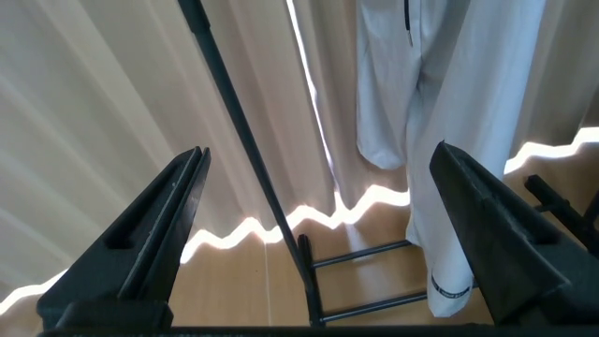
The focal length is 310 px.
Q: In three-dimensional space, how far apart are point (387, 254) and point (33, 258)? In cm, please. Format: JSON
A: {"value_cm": 110.3}
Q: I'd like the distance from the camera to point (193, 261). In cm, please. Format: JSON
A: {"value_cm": 104.3}
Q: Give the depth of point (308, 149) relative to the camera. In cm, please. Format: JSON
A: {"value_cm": 79.2}
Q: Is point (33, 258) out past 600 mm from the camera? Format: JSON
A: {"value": true}
